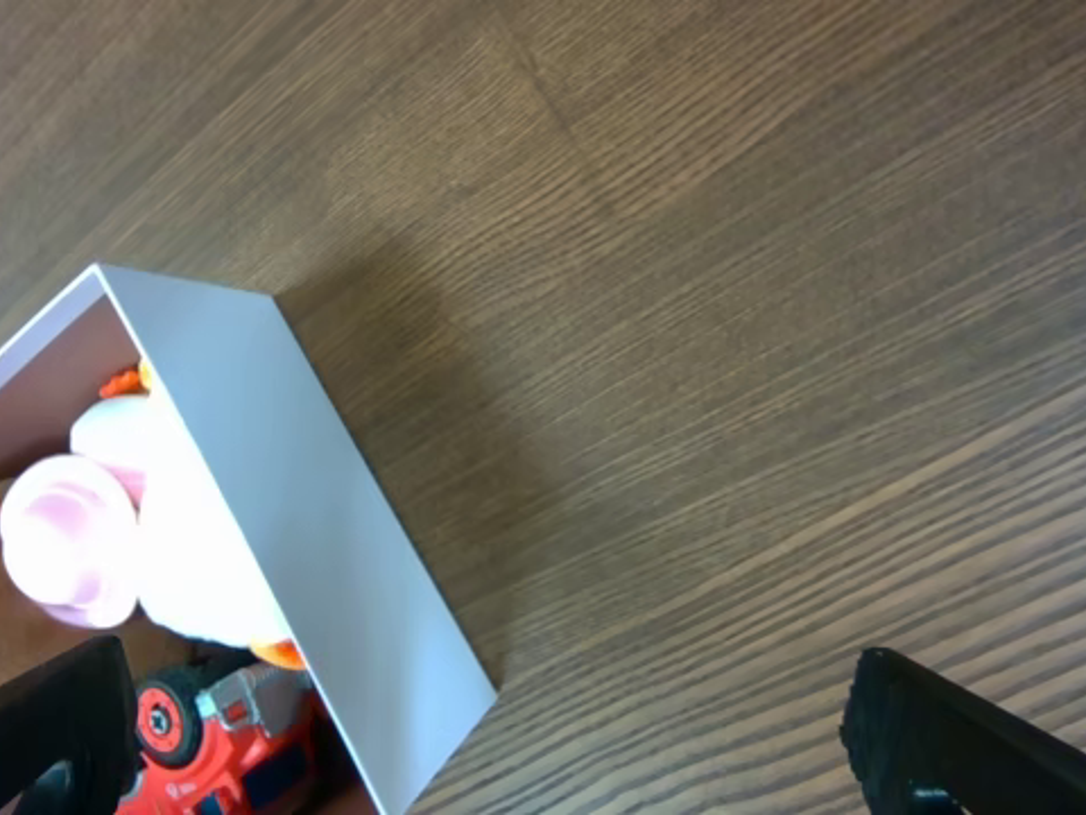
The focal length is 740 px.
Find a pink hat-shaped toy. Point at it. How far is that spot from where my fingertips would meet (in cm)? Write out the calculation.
Where the fingertips would meet: pixel (501, 674), depth ≈ 9.5 cm
Pink hat-shaped toy: pixel (69, 512), depth ≈ 26.7 cm
Forward = object depth - fingertip depth = 26.7 - 9.5 = 17.2 cm
Right of the fingertips ≈ -15.8 cm
Down from the fingertips ≈ 0.5 cm
Distance = √(forward² + right² + down²) = √(17.2² + (-15.8)² + 0.5²) = 23.4 cm
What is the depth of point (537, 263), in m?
0.28
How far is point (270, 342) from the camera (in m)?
0.29
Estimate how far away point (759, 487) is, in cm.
25.3
